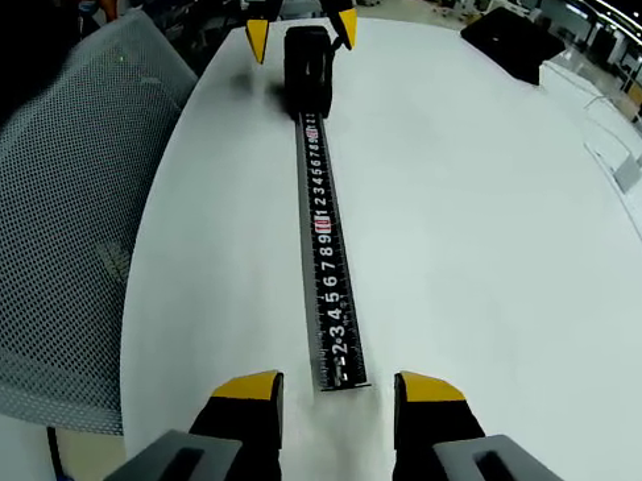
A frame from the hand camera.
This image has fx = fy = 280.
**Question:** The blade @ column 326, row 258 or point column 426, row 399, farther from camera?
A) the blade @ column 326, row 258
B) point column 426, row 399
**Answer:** A)

